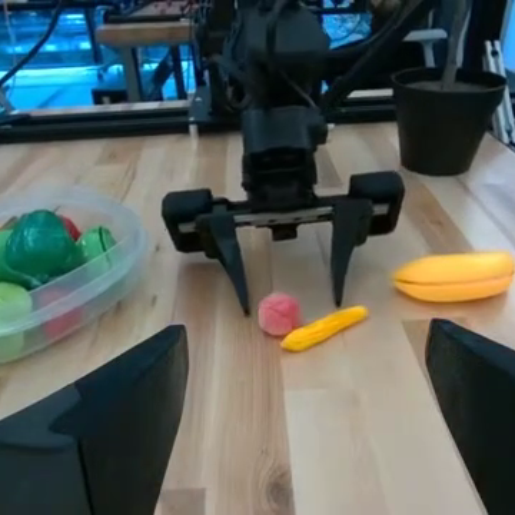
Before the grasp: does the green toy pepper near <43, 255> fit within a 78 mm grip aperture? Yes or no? yes
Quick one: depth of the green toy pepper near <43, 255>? 12.2 in
